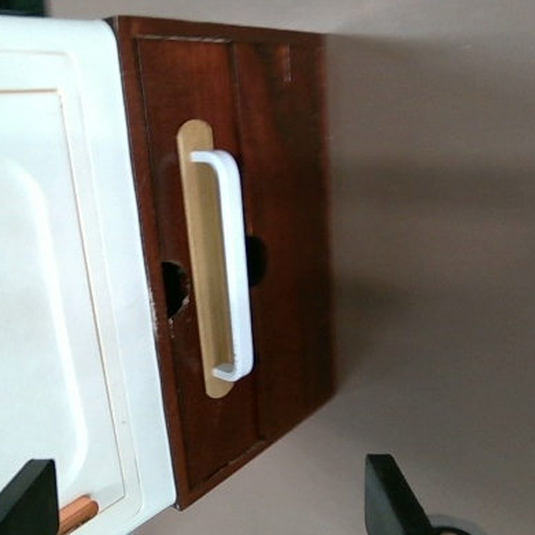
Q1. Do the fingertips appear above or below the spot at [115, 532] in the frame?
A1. Above.

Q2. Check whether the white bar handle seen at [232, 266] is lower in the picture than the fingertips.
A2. No.

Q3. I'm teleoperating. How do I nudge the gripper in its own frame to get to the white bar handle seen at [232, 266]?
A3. 0.3 centimetres to the right / 2.0 centimetres up / 20.7 centimetres forward.

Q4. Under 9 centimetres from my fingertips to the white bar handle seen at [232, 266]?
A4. No.

